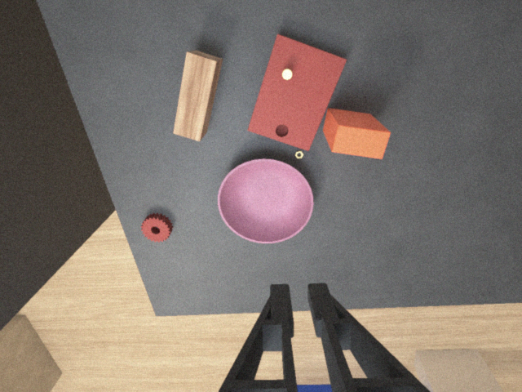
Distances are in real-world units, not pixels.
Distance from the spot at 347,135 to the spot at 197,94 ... 18.0 centimeters
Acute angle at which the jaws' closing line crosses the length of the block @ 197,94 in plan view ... 71 degrees
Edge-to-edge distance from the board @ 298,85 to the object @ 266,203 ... 2.5 centimeters
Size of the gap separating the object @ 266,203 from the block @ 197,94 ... 5.7 centimeters
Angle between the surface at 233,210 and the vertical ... 50 degrees
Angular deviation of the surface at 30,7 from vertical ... 0 degrees
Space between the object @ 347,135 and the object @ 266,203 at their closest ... 5.7 centimeters
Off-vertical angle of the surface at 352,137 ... 90 degrees
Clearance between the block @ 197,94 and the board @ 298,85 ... 5.3 centimeters
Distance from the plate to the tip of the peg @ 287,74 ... 1.4 centimeters
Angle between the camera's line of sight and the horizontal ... 63 degrees
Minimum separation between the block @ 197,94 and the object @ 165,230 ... 15.2 centimeters
